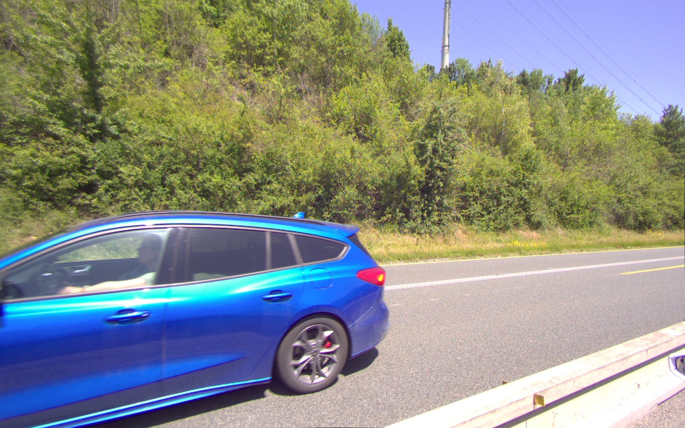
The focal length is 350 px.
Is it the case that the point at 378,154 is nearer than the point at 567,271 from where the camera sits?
No

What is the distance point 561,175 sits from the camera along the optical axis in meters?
24.3

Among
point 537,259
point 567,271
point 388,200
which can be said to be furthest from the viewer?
point 388,200

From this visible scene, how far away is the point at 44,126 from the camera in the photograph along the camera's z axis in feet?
31.2

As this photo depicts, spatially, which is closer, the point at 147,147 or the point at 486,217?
the point at 147,147

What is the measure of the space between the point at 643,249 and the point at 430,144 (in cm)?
1147

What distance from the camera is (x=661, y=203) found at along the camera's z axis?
29690 mm

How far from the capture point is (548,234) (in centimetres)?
2069

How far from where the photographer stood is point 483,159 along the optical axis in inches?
735

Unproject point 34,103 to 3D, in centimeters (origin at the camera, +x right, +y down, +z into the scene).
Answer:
(-841, -294, 951)

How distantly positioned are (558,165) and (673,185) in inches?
518

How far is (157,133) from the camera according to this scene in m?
11.1

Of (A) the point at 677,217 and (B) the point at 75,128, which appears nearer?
(B) the point at 75,128

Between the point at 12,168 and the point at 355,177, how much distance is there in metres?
10.8

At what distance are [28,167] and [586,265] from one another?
16.1m

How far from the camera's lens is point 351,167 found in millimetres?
14145

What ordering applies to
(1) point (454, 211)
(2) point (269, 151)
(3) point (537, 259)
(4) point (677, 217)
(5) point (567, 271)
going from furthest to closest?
(4) point (677, 217) > (1) point (454, 211) > (2) point (269, 151) > (3) point (537, 259) > (5) point (567, 271)

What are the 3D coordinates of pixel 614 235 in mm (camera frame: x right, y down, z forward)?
(16570, 1110, 21639)

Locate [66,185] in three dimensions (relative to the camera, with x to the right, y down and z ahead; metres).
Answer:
(-7.75, -0.83, 9.77)

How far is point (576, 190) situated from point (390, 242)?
82.7ft

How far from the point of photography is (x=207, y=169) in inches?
461

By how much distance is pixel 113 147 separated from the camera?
1033 centimetres

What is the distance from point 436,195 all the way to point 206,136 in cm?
1016
